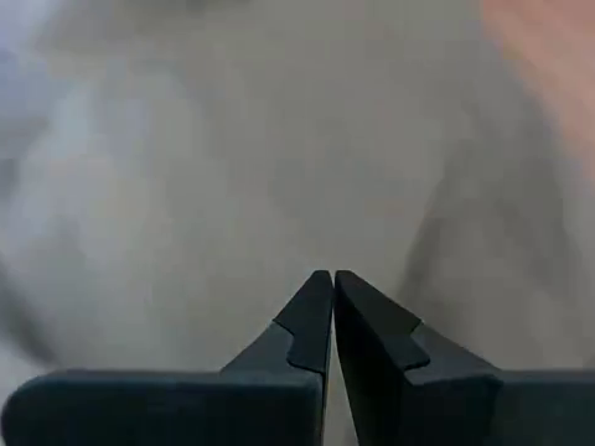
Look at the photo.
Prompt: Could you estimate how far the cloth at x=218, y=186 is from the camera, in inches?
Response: About 7.5 in from the camera.

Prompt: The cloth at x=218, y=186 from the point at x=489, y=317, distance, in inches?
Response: ~5.0 in

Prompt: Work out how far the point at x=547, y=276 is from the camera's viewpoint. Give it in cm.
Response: Roughly 13.3 cm.

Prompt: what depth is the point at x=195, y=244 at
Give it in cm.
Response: It's roughly 18.1 cm from the lens.

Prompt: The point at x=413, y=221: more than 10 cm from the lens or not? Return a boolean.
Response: True

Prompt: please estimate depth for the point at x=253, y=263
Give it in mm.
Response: About 172 mm.

